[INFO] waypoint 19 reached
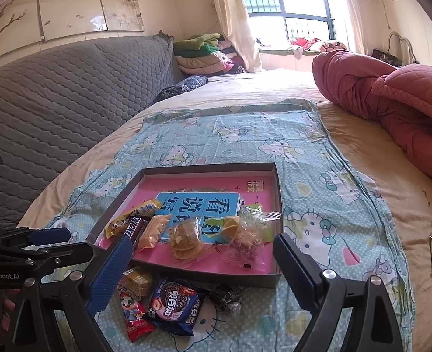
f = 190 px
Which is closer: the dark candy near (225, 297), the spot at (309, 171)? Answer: The dark candy near (225, 297).
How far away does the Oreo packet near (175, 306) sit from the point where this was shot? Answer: 167 millimeters.
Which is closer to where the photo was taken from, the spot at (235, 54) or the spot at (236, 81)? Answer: The spot at (236, 81).
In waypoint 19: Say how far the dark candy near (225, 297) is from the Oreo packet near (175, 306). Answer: 56 millimeters.
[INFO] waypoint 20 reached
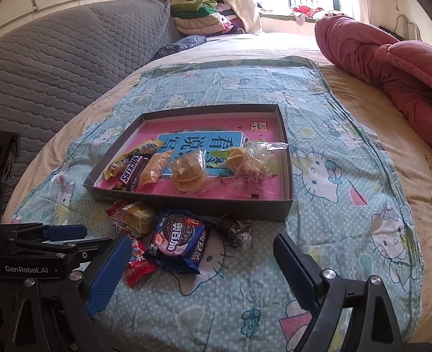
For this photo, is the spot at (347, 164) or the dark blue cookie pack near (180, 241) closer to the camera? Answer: The dark blue cookie pack near (180, 241).
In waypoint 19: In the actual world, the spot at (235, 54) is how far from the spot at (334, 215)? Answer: 2398 millimeters.
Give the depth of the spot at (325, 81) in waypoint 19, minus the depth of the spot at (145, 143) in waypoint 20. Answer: 299 millimeters.
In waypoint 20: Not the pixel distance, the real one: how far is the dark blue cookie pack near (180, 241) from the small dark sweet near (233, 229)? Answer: 55 millimeters.
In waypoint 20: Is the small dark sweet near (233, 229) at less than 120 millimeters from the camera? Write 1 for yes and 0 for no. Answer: 0
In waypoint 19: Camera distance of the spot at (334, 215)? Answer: 259 millimeters.
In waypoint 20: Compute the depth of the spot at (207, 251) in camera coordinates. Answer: 190 millimeters.
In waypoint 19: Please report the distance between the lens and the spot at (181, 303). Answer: 169 millimeters.
